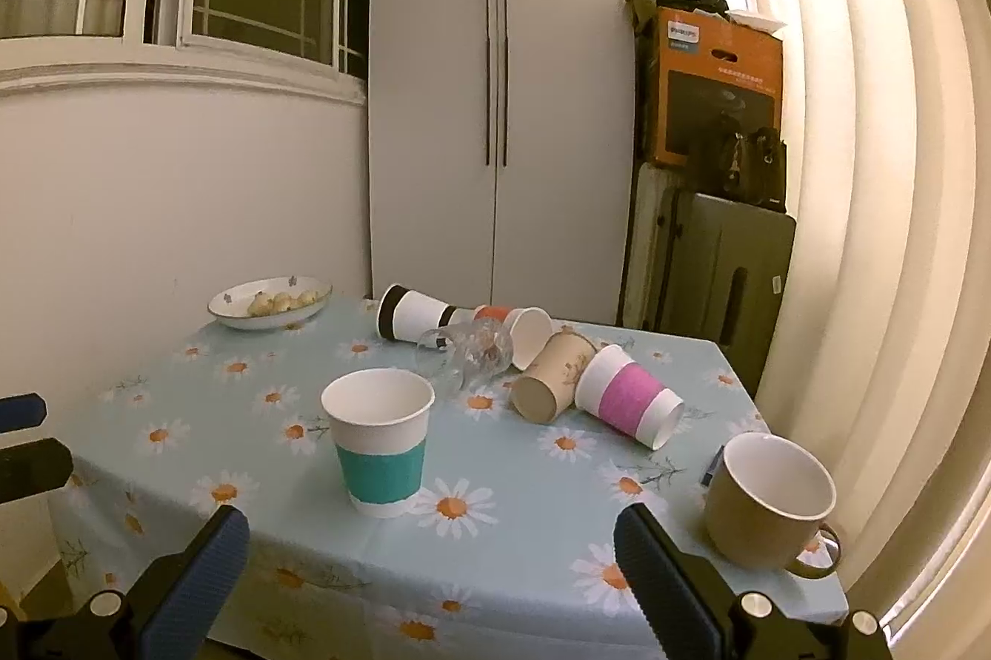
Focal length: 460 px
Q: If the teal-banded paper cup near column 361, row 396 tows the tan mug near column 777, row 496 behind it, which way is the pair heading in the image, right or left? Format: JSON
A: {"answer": "left"}
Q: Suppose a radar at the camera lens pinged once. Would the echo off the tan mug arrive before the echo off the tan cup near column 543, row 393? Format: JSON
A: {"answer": "yes"}
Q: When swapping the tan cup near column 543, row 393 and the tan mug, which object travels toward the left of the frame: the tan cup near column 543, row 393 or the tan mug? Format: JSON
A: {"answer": "the tan mug"}
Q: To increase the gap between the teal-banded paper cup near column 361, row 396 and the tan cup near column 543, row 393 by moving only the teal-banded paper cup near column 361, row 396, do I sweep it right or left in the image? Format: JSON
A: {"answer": "left"}
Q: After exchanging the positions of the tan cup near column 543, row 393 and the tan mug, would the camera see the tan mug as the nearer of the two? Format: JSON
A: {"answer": "no"}
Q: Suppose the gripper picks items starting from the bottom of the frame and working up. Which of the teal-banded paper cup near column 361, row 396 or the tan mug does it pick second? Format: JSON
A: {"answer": "the teal-banded paper cup"}
